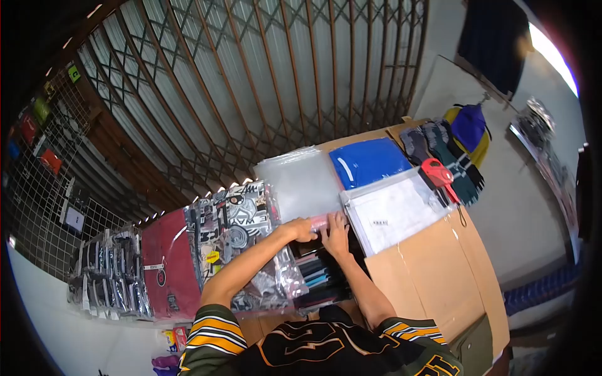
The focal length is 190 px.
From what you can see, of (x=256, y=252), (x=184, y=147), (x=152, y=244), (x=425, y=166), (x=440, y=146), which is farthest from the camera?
(x=184, y=147)

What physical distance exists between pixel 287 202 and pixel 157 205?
1.948 m

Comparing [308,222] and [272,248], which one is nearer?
[272,248]

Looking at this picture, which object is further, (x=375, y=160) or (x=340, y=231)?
(x=375, y=160)

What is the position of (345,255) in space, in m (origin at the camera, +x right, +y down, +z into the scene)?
(0.147, 0.194, 0.557)

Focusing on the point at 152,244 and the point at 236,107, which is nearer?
the point at 152,244

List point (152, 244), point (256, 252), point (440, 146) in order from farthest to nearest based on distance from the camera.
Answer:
point (440, 146) → point (152, 244) → point (256, 252)

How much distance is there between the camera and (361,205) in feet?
2.164

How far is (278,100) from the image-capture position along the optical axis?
1306 mm

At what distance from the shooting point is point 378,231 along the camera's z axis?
0.608 meters

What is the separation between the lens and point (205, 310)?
0.931 feet

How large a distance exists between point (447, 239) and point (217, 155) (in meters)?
1.724

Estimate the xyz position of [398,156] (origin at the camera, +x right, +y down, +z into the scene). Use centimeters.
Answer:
(50.3, -18.2, 85.4)

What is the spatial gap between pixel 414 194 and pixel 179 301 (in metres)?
0.908

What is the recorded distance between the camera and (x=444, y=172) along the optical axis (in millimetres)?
633

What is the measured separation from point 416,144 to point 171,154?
1.804m

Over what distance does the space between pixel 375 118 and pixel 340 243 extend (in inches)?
61.70

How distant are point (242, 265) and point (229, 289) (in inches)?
2.81

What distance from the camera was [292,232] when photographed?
0.495 m

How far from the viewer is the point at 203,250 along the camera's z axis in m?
0.544

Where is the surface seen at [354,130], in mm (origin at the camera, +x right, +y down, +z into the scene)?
(558, -602, 1743)

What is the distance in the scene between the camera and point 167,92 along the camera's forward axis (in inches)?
38.50

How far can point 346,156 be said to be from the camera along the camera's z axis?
2.941 ft
